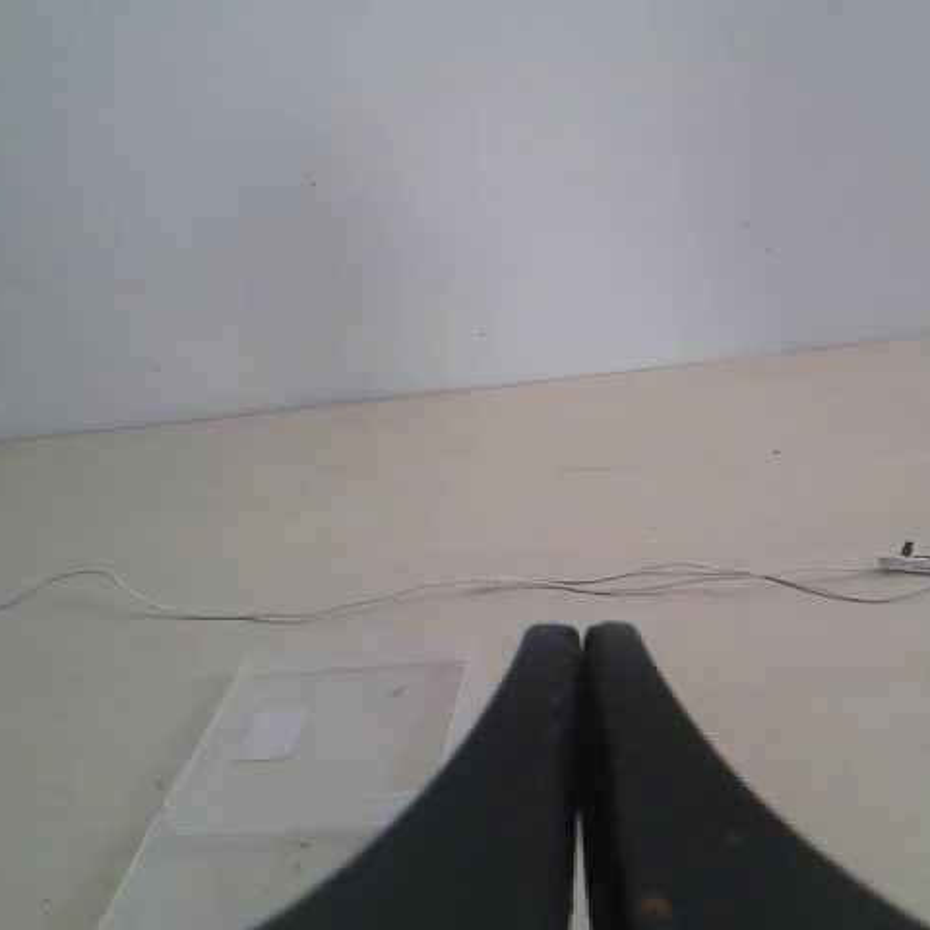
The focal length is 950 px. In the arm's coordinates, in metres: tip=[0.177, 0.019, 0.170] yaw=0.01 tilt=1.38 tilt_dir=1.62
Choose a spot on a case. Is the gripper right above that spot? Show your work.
Case: pixel (326, 744)
Spot straight below the gripper: below the picture
Gap right in the picture ≈ -0.139 m
Gap up in the picture ≈ 0.189 m
Picture right, in the arm's axes = (cos(yaw), sin(yaw)) = (cos(0.01), sin(0.01)) = (1.000, 0.010)
Picture up, in the arm's axes = (-sin(yaw), cos(yaw)) = (-0.010, 1.000)
Move = gap right × picture right + gap up × picture up = -0.139 × (1.000, 0.010) + 0.189 × (-0.010, 1.000) = (-0.141, 0.188) m
Goal = tip + move = (0.177, 0.019) + (-0.141, 0.188) = (0.036, 0.207) m
Length of the move = √((-0.141)² + 0.188²) = 0.235 m
Lined up (within 0.02 m)? 0.235 ≥ 0.02, so no
